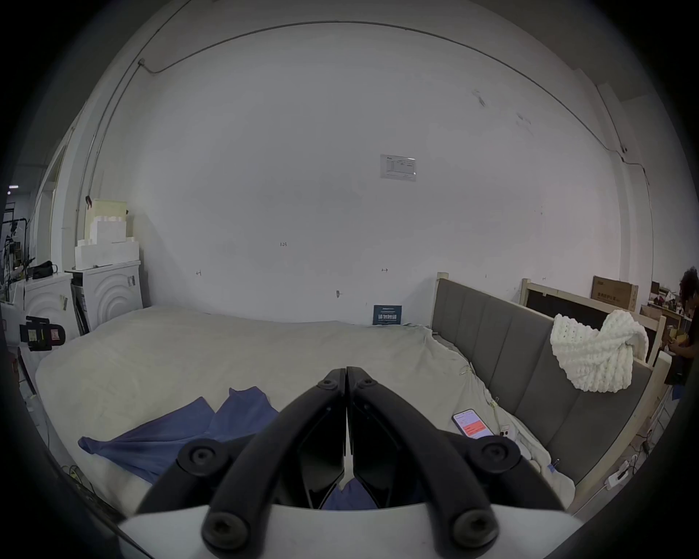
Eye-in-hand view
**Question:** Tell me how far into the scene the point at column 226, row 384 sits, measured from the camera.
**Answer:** roughly 54.4cm

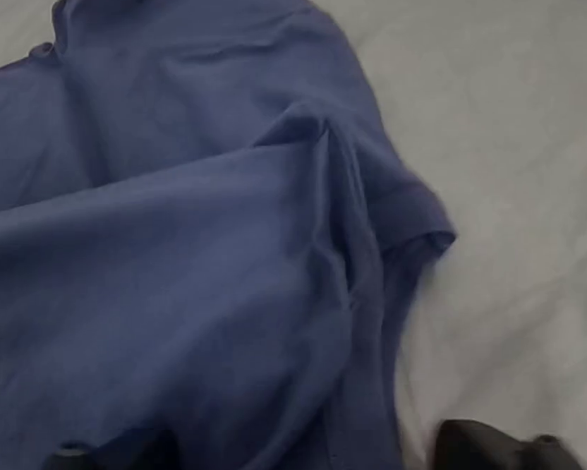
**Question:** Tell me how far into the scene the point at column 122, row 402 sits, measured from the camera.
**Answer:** roughly 9.6cm

